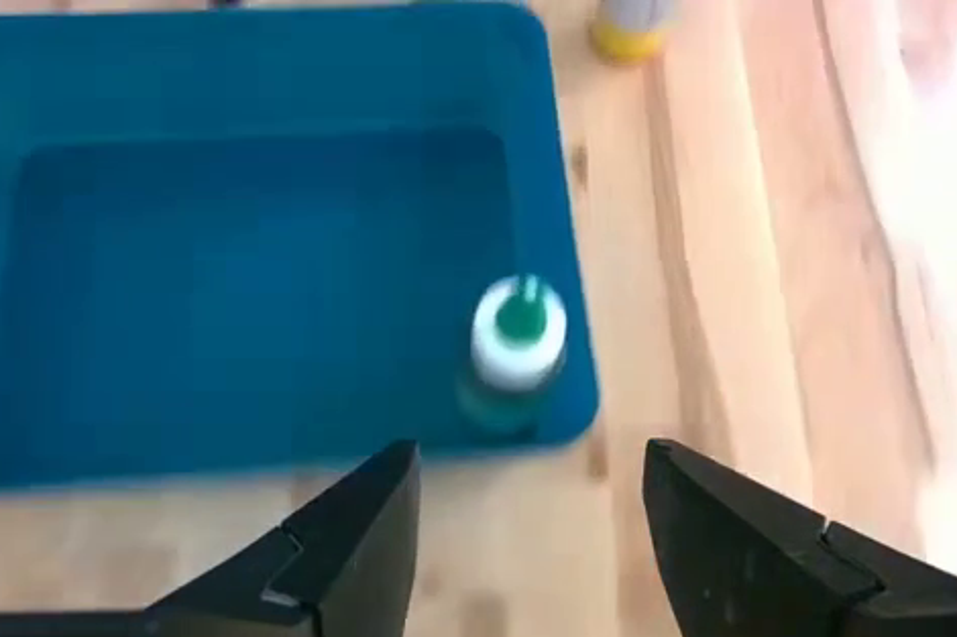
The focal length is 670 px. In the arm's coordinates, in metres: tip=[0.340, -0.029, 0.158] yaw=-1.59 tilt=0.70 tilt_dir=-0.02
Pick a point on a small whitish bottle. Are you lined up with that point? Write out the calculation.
Small whitish bottle: at (520, 318)
Going straight down, the gripper lands at: (508, 550)
Error right in the image: about 0.000 m
Error up in the image: about 0.055 m
Image right, in the arm's axes = (cos(yaw), sin(yaw)) = (cos(-1.59), sin(-1.59)) = (-0.019, -1.000)
Image up, in the arm's axes = (-sin(yaw), cos(yaw)) = (1.000, -0.019)
Move = error right * image right + error up * image up = 0.000 * (-0.019, -1.000) + 0.055 * (1.000, -0.019) = (0.055, -0.001) m
Target = tip + move = (0.340, -0.029) + (0.055, -0.001) = (0.395, -0.030) m
Length of the move = sqrt(0.055^2 + (-0.001)^2) = 0.055 m
Lined up (within 0.02 m)? 0.055 >= 0.02, so no
